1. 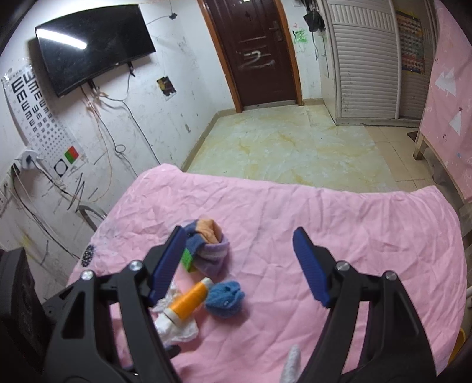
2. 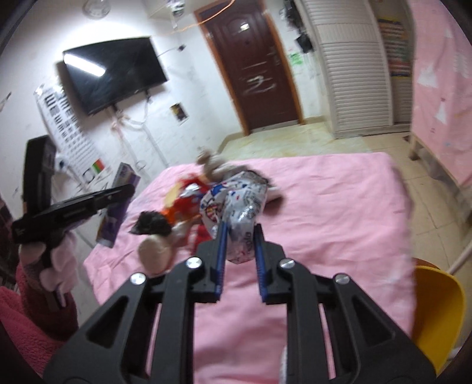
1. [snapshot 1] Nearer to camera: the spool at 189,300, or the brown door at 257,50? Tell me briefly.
The spool is the nearer one.
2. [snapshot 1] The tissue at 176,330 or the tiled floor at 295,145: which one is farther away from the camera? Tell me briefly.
Probably the tiled floor.
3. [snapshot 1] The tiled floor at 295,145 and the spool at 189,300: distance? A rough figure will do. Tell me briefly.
Somewhere around 1.6 m.
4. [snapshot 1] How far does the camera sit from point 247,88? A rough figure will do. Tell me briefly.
2.1 m from the camera.
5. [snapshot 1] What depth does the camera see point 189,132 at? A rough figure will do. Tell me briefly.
Maybe 1.8 m.
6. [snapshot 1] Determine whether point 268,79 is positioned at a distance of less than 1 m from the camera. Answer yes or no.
No
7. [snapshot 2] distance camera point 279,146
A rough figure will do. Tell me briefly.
I'd estimate 2.1 m.
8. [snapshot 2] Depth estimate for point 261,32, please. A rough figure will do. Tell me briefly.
It's roughly 1.7 m from the lens.
